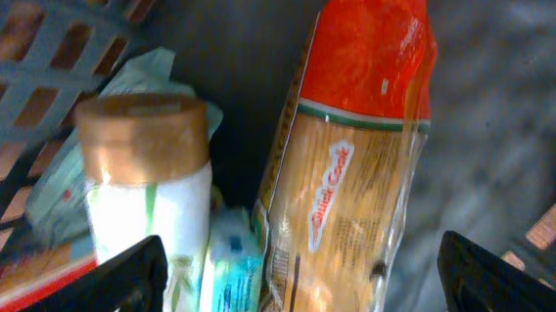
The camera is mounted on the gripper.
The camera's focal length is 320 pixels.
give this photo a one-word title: packets
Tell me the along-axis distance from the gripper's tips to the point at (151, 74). 10.7 cm.
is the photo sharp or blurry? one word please blurry
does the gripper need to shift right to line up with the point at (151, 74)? No.
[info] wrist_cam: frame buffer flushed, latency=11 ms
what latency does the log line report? the log line reports a latency of 11 ms.
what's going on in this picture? a blurry close-up of a brown-capped container and some shiny packets on a dark surface, with a basket-like grid in the corner and dark gripper tips at the bottom.
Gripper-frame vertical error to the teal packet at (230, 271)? 3.5 cm down.
